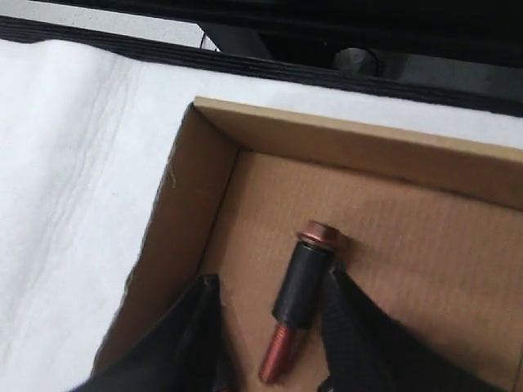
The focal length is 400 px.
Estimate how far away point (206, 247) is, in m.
0.226
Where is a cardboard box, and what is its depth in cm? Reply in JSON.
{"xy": [429, 206], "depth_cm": 19.1}
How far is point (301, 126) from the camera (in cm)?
16.1
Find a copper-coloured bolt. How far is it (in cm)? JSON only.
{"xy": [313, 255], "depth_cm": 18.8}
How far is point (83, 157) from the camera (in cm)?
28.4
